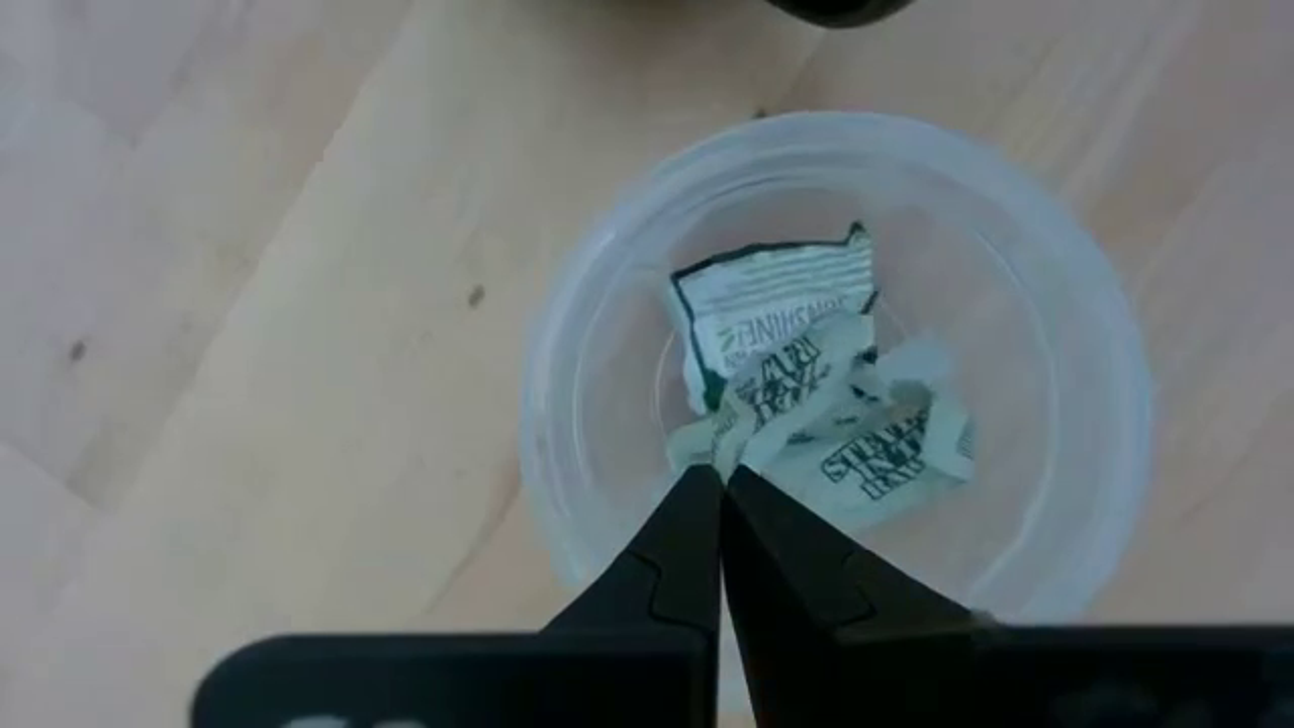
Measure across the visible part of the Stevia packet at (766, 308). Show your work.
Actual size ≈ 4.4 cm
Edge pixels: (684, 344), (870, 264)
Apparent size = √((870 - 684)² + (344 - 264)²) = 202 px
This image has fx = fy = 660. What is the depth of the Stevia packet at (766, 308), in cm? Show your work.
Distance from the camera = focal length × actual size / apparent size = 660 × 4.4 / 202 = 14.4 cm
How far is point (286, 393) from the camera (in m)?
0.172
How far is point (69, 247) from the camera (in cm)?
17.5
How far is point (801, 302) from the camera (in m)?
0.142
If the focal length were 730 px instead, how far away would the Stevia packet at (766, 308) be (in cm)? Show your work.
Distance from the camera = focal length × actual size / apparent size = 730 × 4.4 / 202 = 15.9 cm
